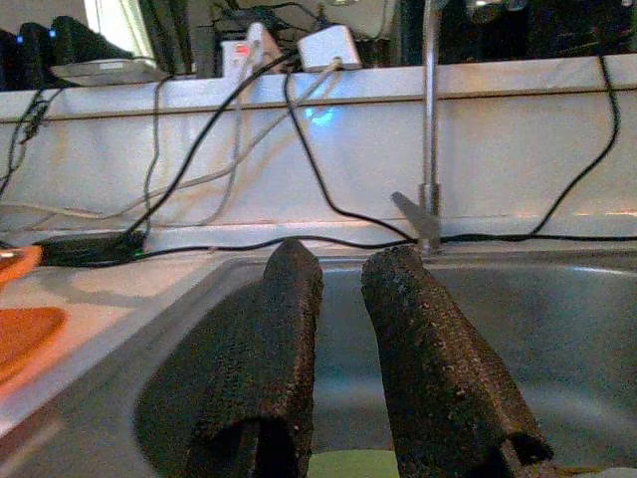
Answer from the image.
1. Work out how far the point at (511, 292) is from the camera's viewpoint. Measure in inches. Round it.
That's 19 inches.
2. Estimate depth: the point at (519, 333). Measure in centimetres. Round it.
About 47 centimetres.
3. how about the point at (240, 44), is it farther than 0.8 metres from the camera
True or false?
False
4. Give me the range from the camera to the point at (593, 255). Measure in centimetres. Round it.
Its depth is about 47 centimetres.
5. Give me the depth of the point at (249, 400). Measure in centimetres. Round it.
Roughly 6 centimetres.
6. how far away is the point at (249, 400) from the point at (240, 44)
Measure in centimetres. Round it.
Around 61 centimetres, point to point.
